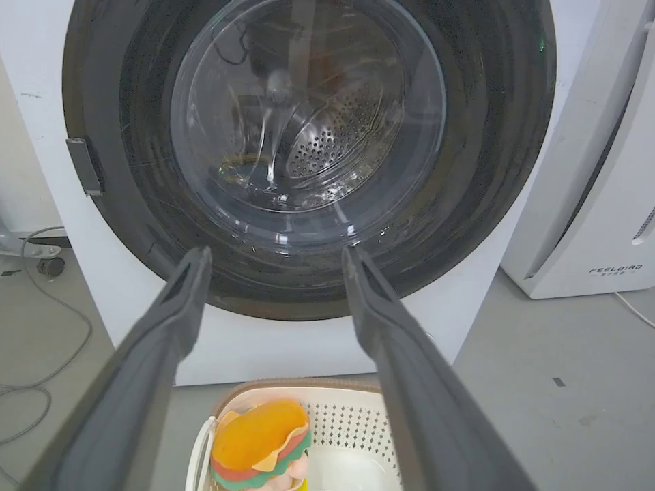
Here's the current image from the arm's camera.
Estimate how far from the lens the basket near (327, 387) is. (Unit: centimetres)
about 50.1 cm
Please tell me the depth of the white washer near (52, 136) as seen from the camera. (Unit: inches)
about 12.5 in
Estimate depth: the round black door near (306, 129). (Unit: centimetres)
about 41.0 cm
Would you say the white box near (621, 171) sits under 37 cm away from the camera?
no
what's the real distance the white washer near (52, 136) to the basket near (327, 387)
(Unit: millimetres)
about 479 mm
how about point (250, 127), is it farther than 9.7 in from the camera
yes
